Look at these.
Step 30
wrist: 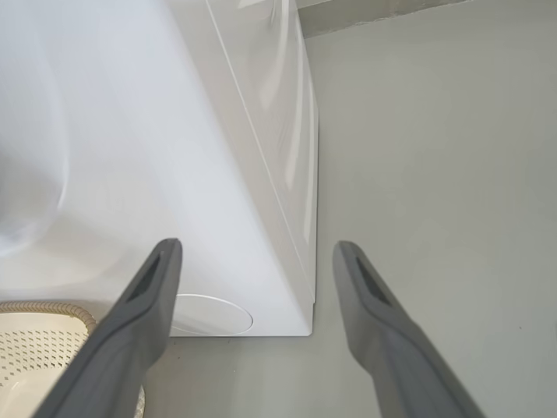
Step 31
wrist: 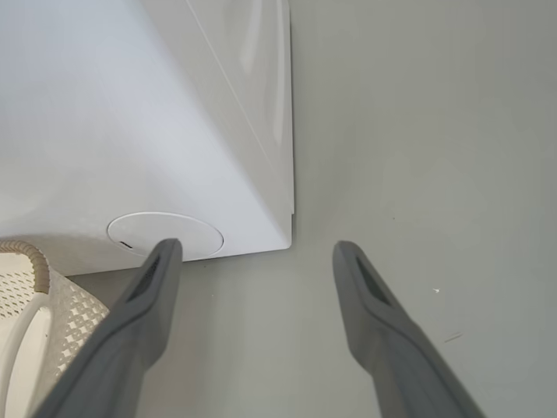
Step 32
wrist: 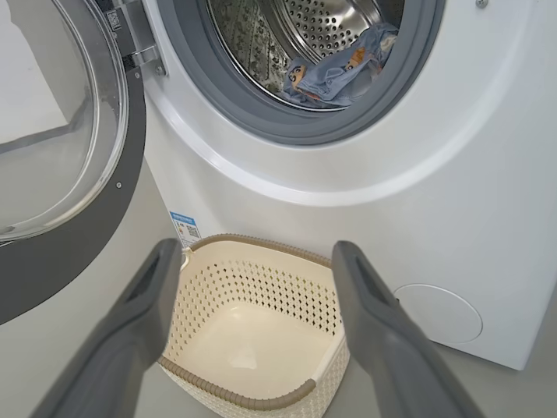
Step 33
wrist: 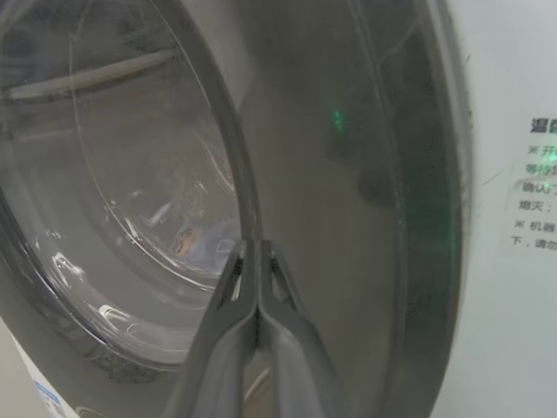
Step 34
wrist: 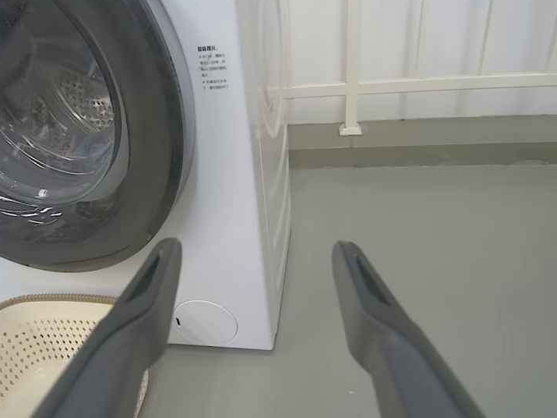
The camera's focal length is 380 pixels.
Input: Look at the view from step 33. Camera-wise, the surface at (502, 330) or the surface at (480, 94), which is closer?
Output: the surface at (480, 94)
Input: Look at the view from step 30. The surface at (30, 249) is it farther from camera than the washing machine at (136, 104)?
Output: yep
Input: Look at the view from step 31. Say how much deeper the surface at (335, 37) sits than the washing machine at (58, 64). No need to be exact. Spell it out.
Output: three hundred seventy-five millimetres
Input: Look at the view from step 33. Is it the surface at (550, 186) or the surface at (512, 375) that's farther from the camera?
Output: the surface at (512, 375)
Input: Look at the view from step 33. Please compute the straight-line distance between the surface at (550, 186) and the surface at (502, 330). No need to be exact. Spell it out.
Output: fifty-five millimetres
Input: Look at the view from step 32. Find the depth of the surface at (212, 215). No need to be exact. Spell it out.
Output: six hundred twenty-five millimetres
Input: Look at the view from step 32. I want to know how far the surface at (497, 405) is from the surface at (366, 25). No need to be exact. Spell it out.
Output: five hundred eighty-eight millimetres
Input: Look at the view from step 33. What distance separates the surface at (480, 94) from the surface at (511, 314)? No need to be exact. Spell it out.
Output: seventy-six millimetres
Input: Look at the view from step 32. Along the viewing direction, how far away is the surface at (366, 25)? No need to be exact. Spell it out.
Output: six hundred sixty-one millimetres
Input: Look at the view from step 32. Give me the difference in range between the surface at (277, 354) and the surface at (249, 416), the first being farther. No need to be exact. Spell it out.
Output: one hundred eighty-eight millimetres
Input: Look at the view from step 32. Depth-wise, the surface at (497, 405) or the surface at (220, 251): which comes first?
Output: the surface at (497, 405)
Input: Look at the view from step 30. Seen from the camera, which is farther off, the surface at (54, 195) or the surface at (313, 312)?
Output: the surface at (313, 312)
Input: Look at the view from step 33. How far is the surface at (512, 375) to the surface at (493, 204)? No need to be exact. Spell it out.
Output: sixty-seven millimetres
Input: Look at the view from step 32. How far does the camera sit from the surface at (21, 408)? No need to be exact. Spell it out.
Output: five hundred fifty millimetres
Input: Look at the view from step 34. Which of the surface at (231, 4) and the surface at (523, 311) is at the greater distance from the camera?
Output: the surface at (523, 311)
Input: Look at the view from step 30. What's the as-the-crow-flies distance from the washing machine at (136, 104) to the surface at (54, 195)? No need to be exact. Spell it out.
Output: one hundred twenty-nine millimetres
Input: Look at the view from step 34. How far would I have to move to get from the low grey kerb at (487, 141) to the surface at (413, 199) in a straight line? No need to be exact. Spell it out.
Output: three hundred thirty-six millimetres
